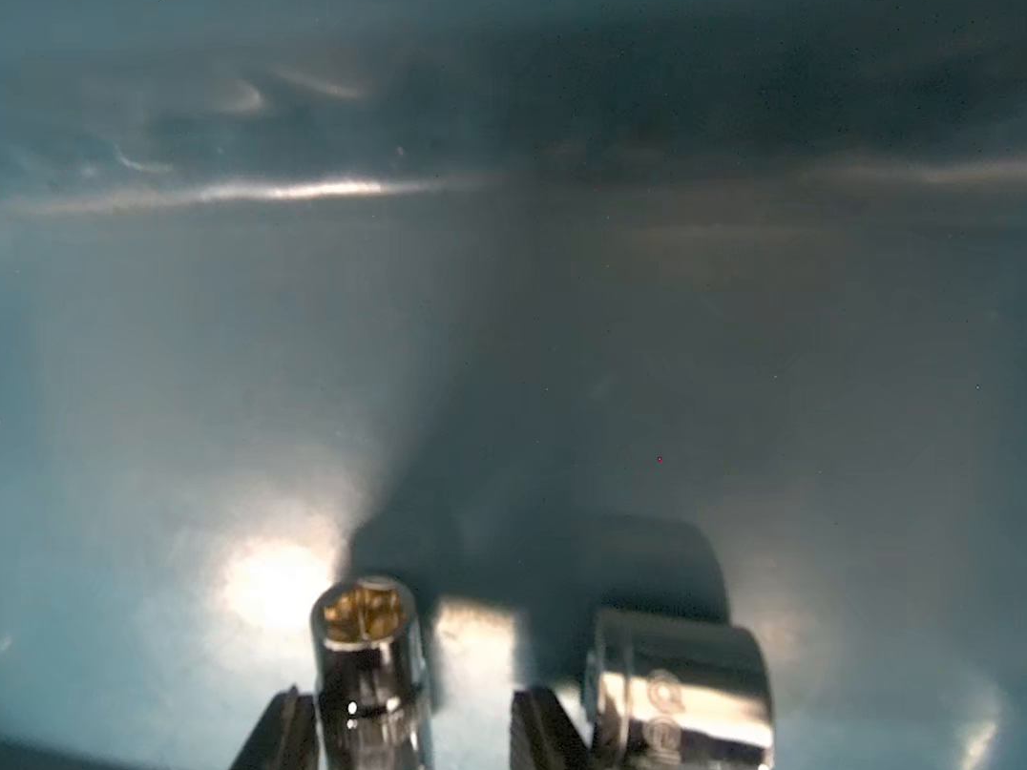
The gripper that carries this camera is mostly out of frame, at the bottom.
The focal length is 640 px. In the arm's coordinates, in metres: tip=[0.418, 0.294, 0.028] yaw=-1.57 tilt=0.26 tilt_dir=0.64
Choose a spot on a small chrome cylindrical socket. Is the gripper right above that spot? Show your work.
Small chrome cylindrical socket: at (363, 620)
Spot straight below the gripper: (432, 725)
Gap right in the picture ≈ -0.011 m
Gap up in the picture ≈ 0.016 m
Picture right, in the arm's axes = (cos(yaw), sin(yaw)) = (cos(-1.57), sin(-1.57)) = (0.001, -1.000)
Picture up, in the arm's axes = (-sin(yaw), cos(yaw)) = (1.000, 0.001)
Move = gap right * picture right + gap up * picture up = -0.011 * (0.001, -1.000) + 0.016 * (1.000, 0.001) = (0.016, 0.011) m
Goal = tip + move = (0.418, 0.294) + (0.016, 0.011) = (0.434, 0.305) m
Length of the move = sqrt(0.016^2 + 0.011^2) = 0.019 m
Lined up (within 0.02 m)? 0.019 < 0.02, so yes
